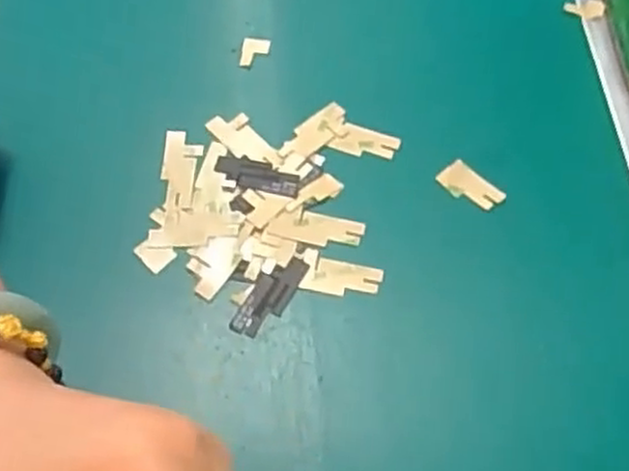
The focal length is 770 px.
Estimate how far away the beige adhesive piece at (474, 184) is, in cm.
34.0
